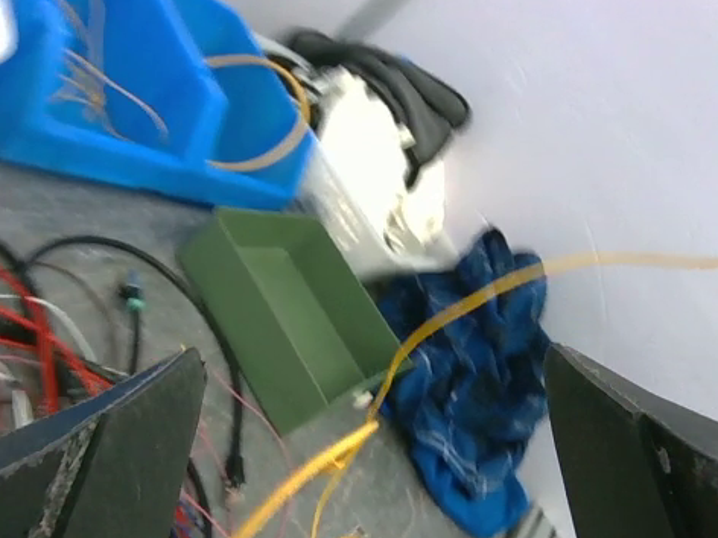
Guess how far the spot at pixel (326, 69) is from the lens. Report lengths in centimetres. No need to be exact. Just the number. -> 83
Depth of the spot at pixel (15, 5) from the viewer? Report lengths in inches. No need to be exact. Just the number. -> 16
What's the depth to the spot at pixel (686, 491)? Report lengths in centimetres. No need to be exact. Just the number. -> 8
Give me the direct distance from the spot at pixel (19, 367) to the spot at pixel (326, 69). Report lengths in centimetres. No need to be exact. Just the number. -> 61
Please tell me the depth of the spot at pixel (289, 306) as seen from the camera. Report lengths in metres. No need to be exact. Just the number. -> 0.63
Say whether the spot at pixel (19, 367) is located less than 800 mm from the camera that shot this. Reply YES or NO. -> YES
